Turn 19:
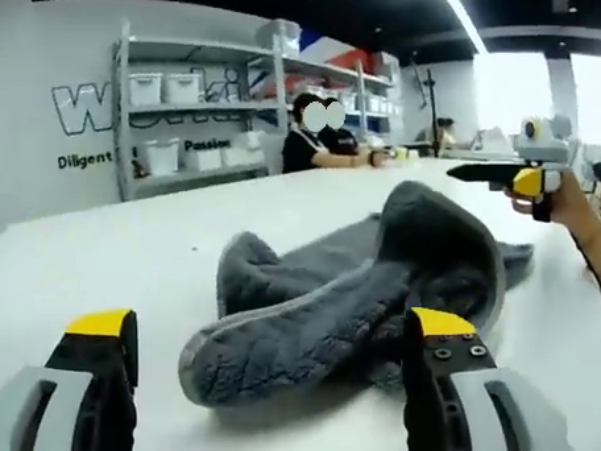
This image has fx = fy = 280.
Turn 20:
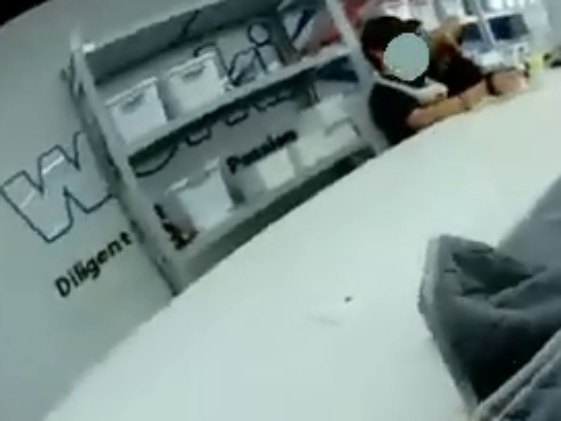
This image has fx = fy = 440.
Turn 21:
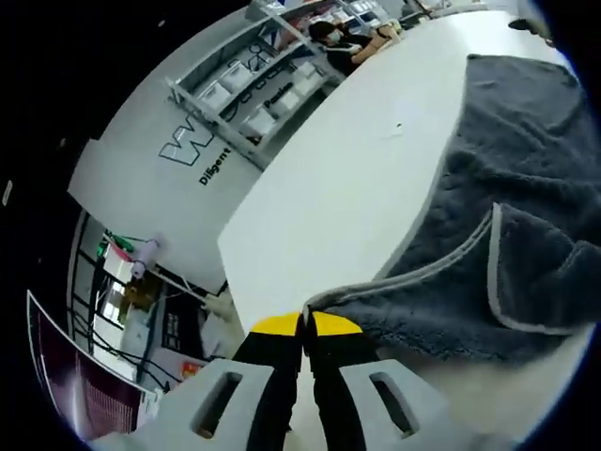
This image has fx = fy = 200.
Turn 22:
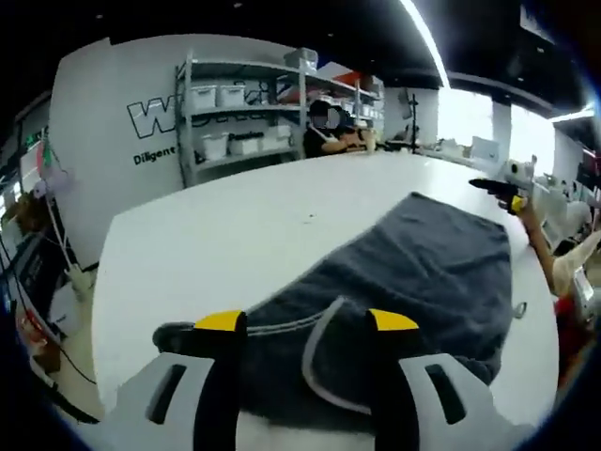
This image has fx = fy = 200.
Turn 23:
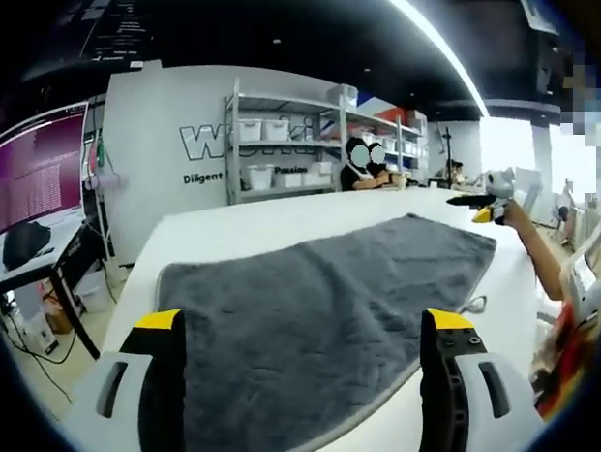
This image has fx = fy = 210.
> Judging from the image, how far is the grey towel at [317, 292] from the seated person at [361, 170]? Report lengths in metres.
1.754
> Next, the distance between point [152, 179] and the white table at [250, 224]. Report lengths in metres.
2.171
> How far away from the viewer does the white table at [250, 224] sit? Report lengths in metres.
0.641
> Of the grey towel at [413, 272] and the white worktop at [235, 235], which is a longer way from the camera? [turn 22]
white worktop
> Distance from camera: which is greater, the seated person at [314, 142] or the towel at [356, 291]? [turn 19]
seated person
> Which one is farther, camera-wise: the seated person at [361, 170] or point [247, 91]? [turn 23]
point [247, 91]
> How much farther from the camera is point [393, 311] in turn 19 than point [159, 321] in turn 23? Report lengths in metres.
0.106
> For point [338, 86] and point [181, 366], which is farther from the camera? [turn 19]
point [338, 86]
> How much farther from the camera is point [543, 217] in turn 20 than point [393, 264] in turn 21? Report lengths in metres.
0.147
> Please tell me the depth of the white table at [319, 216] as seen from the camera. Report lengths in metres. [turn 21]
0.344
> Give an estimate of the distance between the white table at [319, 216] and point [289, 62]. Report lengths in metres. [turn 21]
2.933
